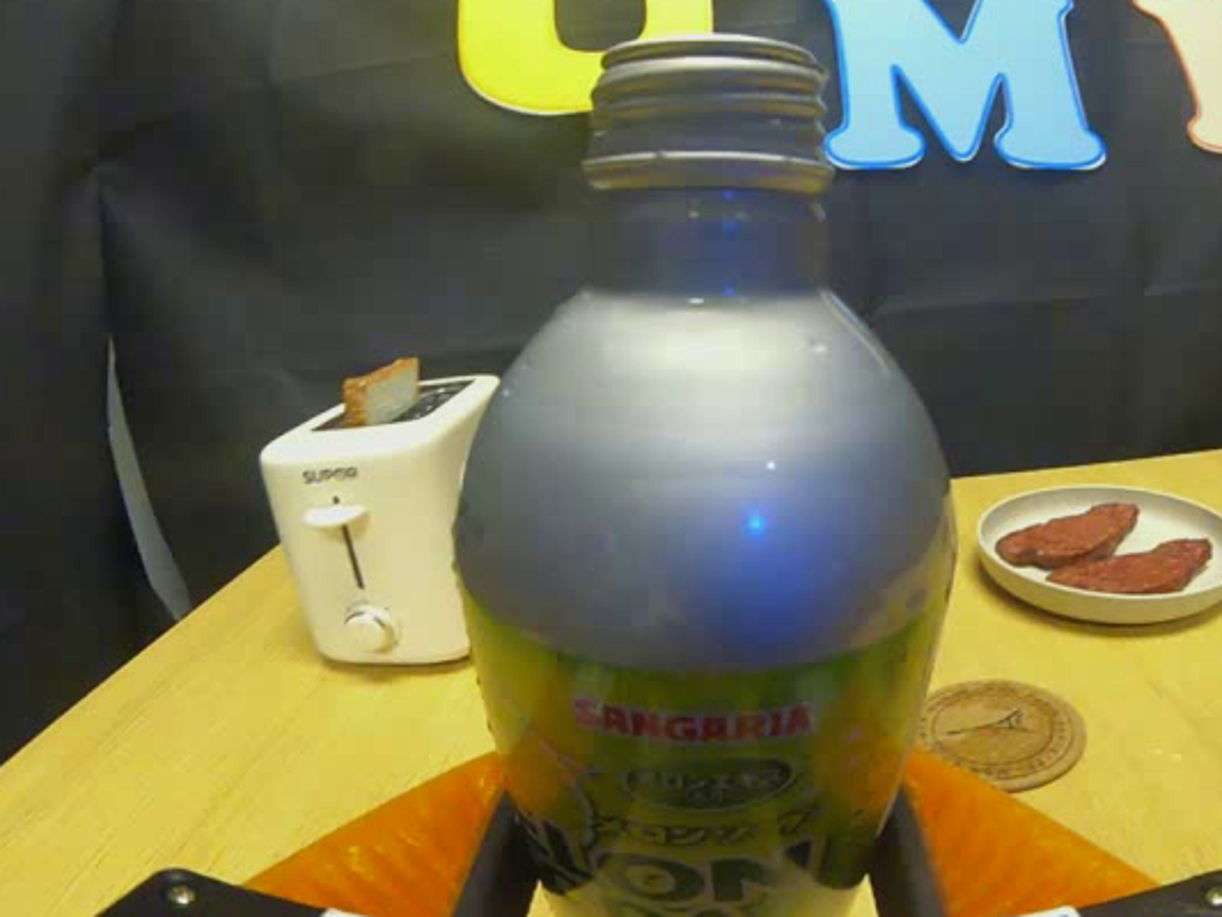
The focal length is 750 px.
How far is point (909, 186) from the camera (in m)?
0.739
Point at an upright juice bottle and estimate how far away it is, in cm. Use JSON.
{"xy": [702, 562], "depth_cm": 7.3}
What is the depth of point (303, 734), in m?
0.364
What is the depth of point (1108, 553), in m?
0.504
